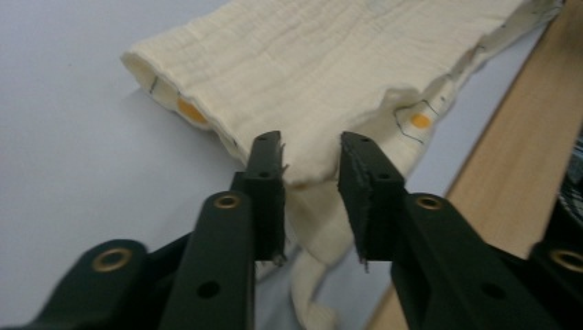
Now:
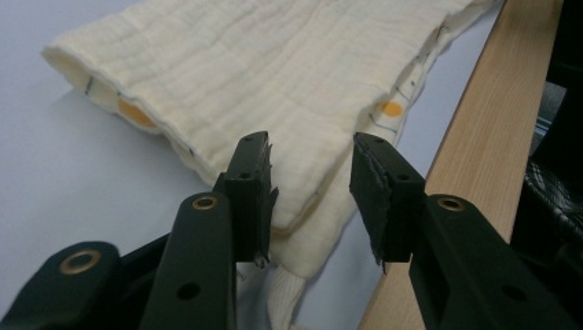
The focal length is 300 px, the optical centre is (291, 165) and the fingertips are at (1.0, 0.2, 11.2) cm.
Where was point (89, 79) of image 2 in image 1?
[154, 80]
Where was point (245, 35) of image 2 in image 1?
[289, 46]
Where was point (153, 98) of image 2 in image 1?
[206, 97]
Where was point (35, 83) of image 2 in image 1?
[111, 81]
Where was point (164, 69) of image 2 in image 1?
[216, 73]
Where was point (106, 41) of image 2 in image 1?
[172, 49]
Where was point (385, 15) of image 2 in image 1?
[421, 35]
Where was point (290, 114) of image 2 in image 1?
[323, 116]
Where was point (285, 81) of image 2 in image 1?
[321, 90]
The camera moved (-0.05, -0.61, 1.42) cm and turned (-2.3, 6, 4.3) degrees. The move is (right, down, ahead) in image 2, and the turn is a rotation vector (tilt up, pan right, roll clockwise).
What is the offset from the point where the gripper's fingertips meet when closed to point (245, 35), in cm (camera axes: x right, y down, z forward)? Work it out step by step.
In image 1: (289, 46)
Lens distortion: small
With the camera's turn undone = (289, 46) rotated by (2.3, -6, -4.3) degrees = (248, 33)
Shift in x = 248 − 245 = 3 px, too small to triangulate
Depth ≈ 16.6 cm
Right of the camera = (x − centre x) × depth / focal length = (245 − 291) × 16.6 / 300 = -2.5 cm
Down from the camera = (y − centre y) × depth / focal length = (35 − 165) × 16.6 / 300 = -7.2 cm
Offset = (right, down, depth) − fingertips = (-2.5, -7.2, 16.6) − (1.0, 0.2, 11.2) = (-3.5, -7.4, 5.4) cm
Between the fingers? no
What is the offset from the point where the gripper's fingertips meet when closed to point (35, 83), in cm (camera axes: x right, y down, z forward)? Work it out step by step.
In image 1: (111, 81)
Lens distortion: small
With the camera's turn undone = (111, 81) rotated by (2.3, -6, -4.3) degrees = (56, 77)
Shift in x = 56 − 35 = 21 px
Pixels from centre = 56 − 291 = -235 px
Depth = (focal length × move right − pixels from centre × move ahead) / shift = (300 × (-0.05) − (-235) × 1.42) / 21 = (-15 − (-333.7)) / 21 = 318.7 / 21 = 15.2 cm
Right of the camera ≈ -13.2 cm
Down from the camera ≈ -4.2 cm
Offset = (right, down, depth) − fingertips = (-13.2, -4.2, 15.2) − (1.0, 0.2, 11.2) = (-14.2, -4.4, 4.0) cm
Between the fingers? no
